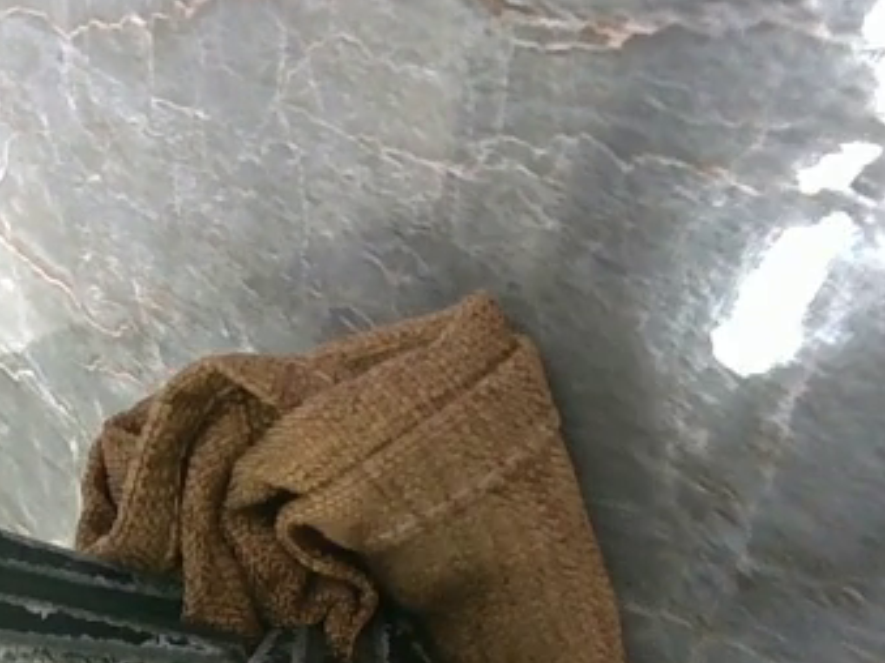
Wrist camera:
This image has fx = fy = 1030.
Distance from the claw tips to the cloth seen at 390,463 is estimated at 4.3 centimeters.
